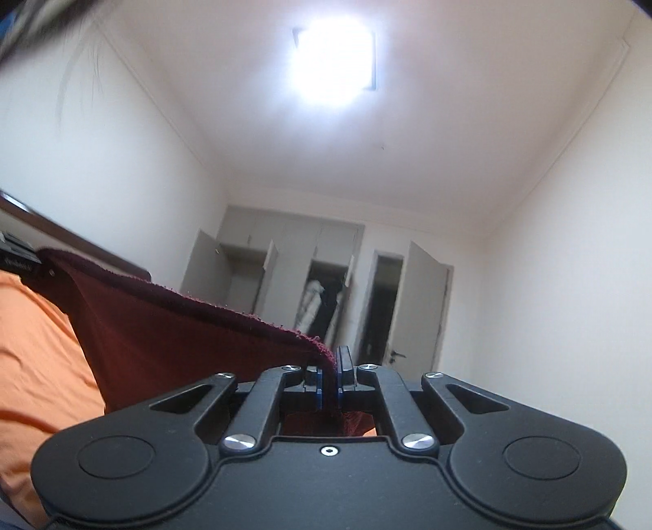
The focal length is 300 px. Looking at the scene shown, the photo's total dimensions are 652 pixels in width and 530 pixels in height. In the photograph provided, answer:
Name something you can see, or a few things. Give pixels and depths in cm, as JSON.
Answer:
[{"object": "ceiling lamp", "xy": [332, 57], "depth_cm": 157.6}]

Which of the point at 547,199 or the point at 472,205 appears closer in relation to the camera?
the point at 547,199

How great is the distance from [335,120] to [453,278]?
196.5cm

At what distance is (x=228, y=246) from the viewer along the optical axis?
3.47 m

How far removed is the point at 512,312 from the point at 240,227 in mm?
3002

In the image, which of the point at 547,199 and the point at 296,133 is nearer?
the point at 547,199

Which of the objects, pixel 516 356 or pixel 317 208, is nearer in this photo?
pixel 516 356

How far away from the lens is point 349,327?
3072 millimetres

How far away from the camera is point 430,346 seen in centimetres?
279.3

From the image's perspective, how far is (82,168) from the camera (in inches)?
59.16

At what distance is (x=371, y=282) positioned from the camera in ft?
10.28

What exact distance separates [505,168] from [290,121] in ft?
6.17

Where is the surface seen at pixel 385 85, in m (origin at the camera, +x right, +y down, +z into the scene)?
(0.388, -1.339, 1.782)

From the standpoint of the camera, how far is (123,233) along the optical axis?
2.07 m

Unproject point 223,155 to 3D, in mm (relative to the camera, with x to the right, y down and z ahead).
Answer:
(-1159, -1347, 2996)

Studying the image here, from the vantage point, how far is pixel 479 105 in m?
1.67

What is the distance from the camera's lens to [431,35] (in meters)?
1.29

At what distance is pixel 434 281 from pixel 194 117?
2856 mm
